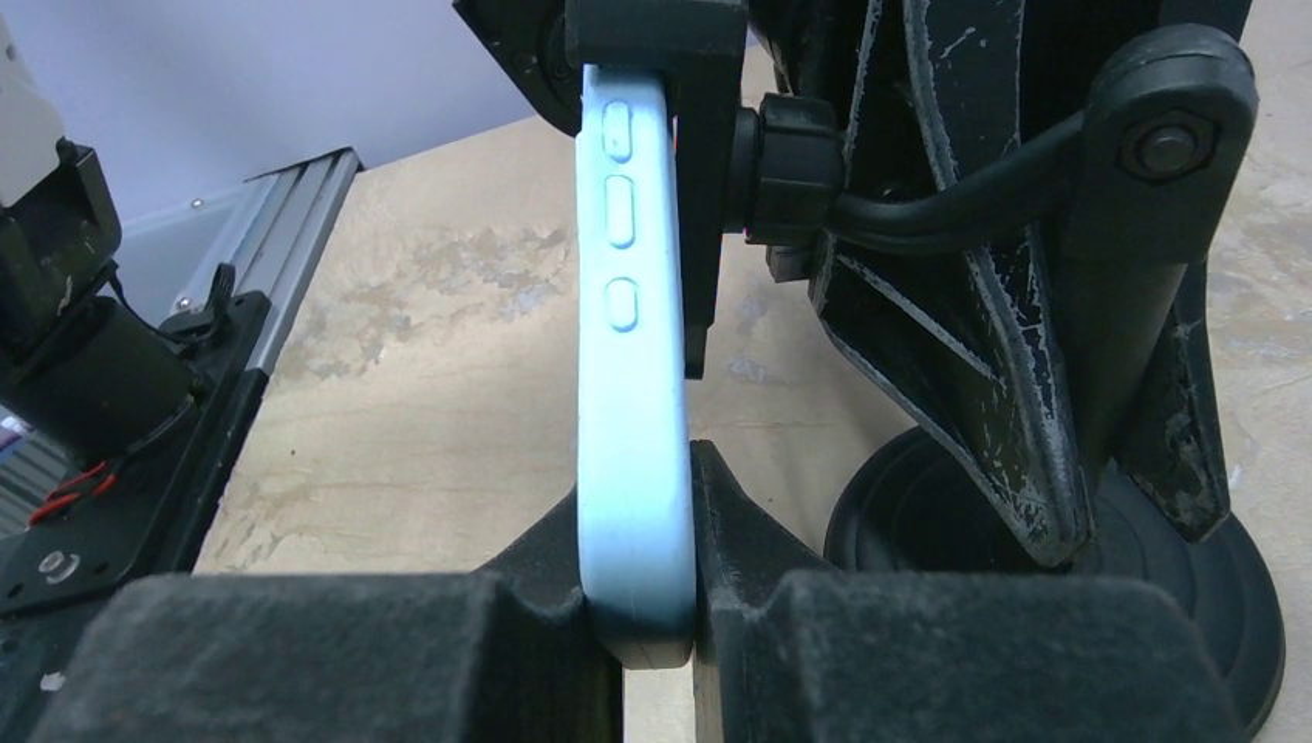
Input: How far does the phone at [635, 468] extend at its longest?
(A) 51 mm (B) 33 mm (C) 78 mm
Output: C
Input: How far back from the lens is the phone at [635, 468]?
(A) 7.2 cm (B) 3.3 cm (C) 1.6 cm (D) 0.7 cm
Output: A
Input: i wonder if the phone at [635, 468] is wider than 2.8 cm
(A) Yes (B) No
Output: B
